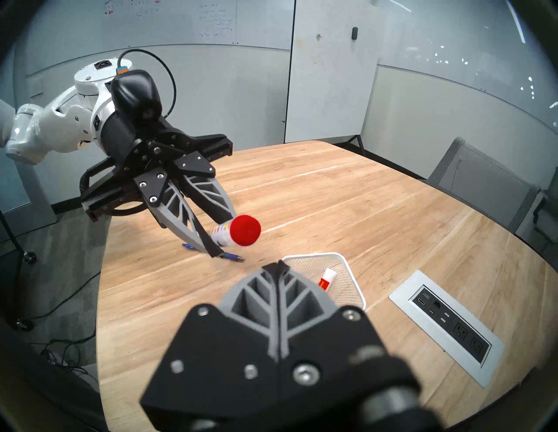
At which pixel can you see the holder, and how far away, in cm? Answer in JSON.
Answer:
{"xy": [349, 289], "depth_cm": 27.8}

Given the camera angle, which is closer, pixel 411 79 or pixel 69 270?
pixel 69 270

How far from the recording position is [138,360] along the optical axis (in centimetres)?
25.8

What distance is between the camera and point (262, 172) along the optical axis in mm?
756

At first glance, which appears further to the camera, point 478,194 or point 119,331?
point 478,194

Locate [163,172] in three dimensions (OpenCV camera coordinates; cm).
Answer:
(-9.3, -3.1, 16.9)

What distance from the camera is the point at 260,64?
185.0 cm

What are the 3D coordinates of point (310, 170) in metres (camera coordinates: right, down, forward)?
(0.129, -0.152, 0.794)

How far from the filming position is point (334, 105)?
226.7cm

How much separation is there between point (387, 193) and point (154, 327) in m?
0.736

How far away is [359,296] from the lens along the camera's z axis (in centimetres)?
25.5

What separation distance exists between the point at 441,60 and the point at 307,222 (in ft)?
8.212

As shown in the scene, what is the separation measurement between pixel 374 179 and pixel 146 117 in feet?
2.546

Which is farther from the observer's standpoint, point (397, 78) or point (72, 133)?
point (397, 78)

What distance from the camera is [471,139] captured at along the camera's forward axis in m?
1.743

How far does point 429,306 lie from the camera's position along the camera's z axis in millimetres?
358

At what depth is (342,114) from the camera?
239.7 centimetres

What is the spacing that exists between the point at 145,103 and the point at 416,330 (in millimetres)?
477
